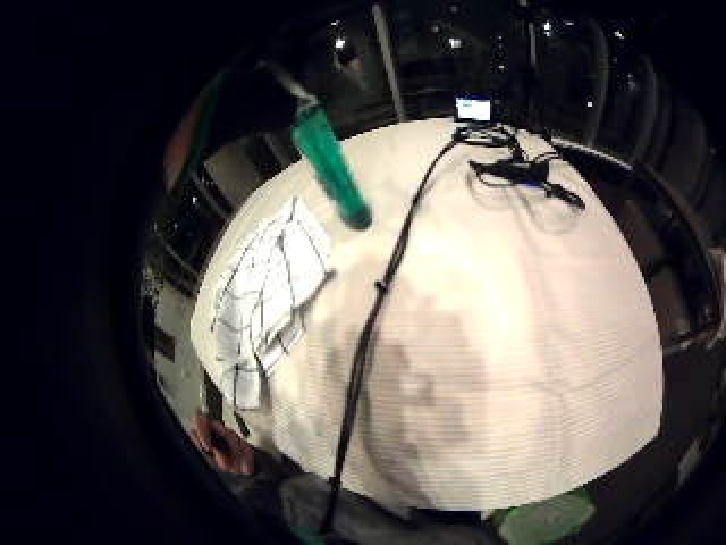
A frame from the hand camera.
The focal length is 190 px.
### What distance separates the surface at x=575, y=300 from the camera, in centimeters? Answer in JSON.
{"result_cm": 14.5}

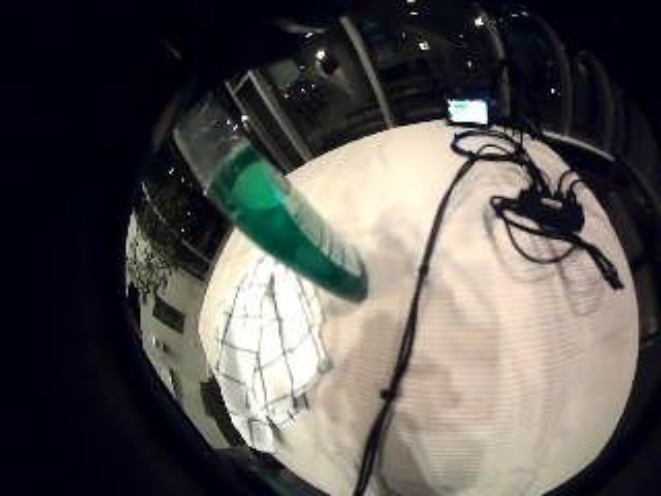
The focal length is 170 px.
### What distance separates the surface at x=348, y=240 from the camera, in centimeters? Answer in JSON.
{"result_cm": 23.0}

